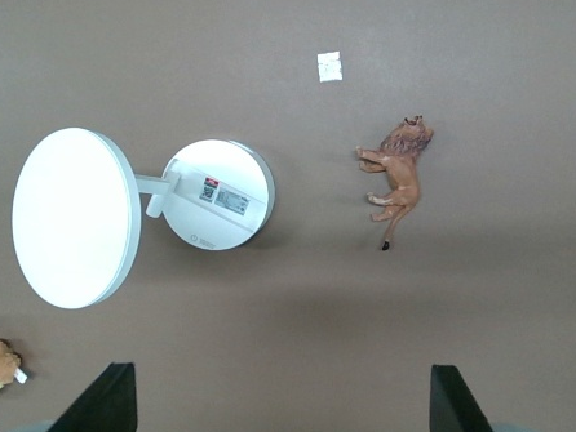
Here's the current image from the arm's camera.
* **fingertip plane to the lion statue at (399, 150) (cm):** 36.0
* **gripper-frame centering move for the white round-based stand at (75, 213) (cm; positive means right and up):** [-14.4, 3.2]
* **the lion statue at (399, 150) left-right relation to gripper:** right
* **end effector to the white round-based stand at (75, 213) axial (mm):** 158
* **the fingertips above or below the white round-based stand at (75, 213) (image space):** below
